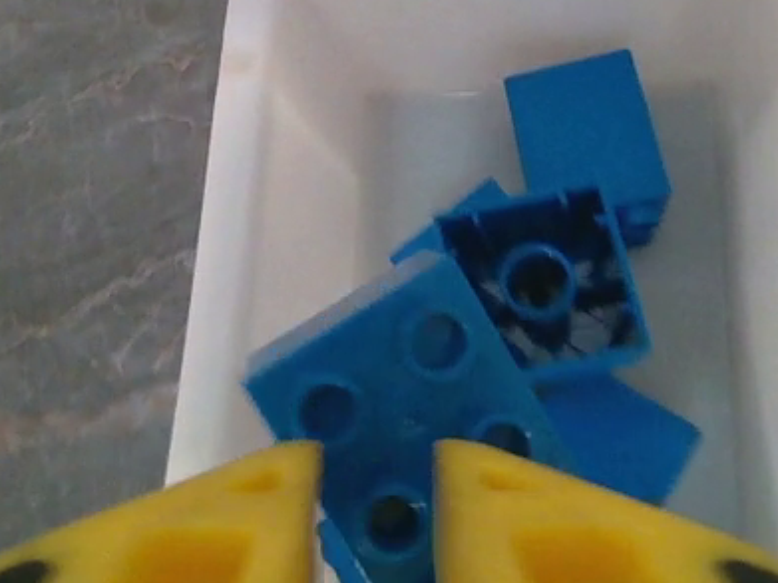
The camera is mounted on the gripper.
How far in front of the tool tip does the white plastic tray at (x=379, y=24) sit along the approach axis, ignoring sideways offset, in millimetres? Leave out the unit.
115
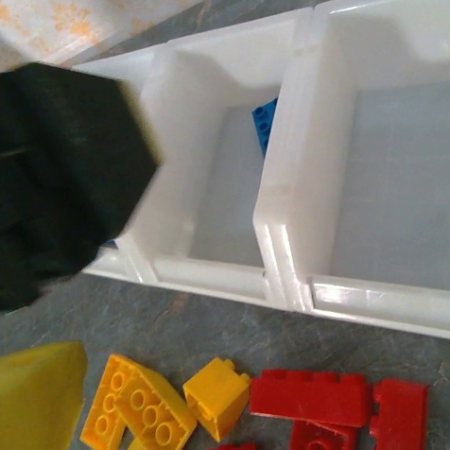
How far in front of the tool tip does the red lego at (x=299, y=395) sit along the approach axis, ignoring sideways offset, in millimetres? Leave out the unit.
70
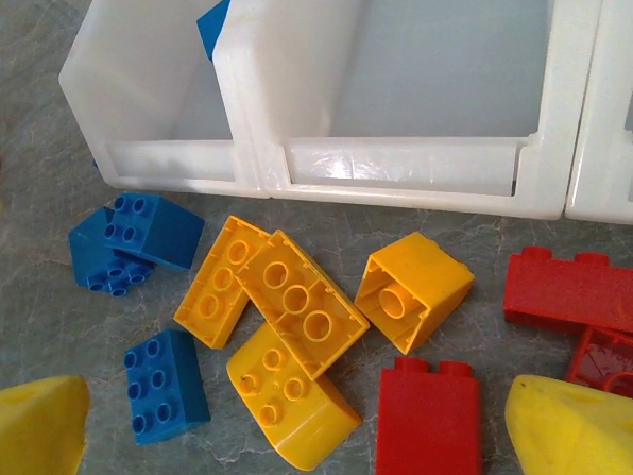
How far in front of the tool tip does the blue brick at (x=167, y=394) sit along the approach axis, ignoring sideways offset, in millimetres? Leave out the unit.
79
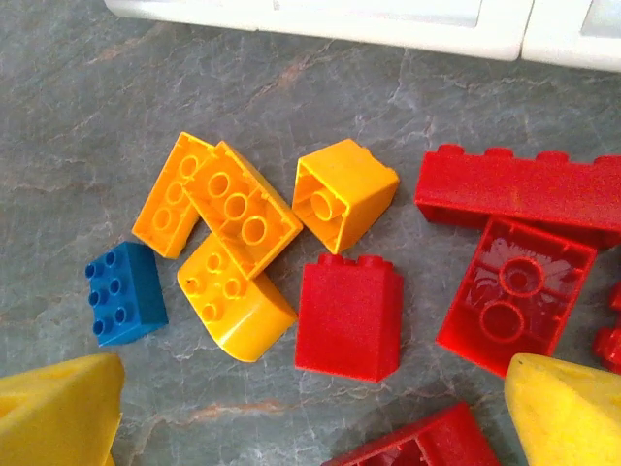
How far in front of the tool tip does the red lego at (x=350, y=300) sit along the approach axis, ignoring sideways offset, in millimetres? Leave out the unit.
41
